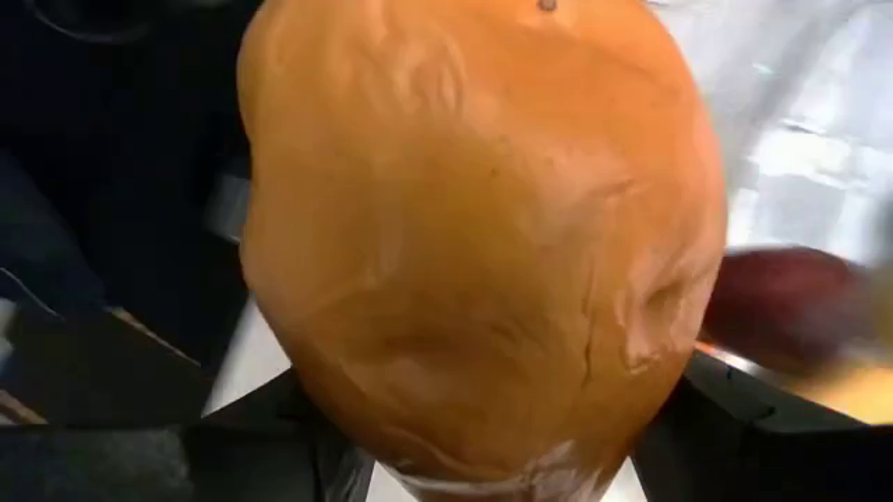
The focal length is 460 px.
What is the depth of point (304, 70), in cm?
6.3
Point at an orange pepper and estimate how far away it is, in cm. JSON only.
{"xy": [480, 239], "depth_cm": 6.0}
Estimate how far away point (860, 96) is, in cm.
27.6
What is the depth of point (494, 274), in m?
0.061
